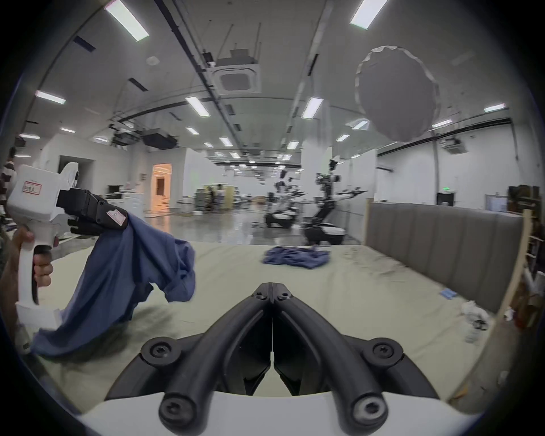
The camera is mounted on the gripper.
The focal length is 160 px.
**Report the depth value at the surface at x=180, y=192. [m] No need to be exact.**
The surface at x=180, y=192 is at a depth of 6.30 m.

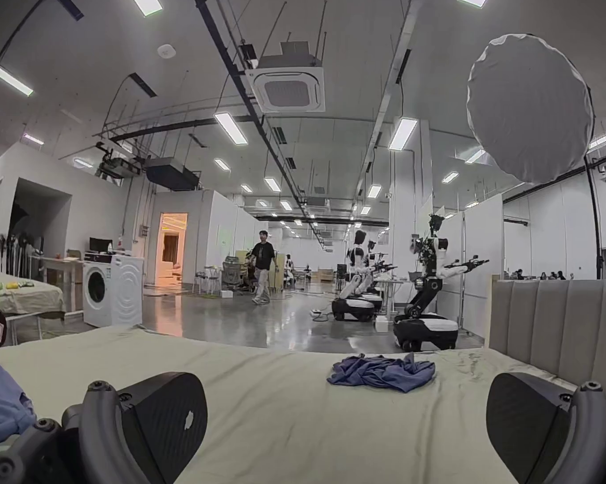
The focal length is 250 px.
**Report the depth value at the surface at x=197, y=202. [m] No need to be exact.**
The surface at x=197, y=202 is at a depth of 7.23 m.

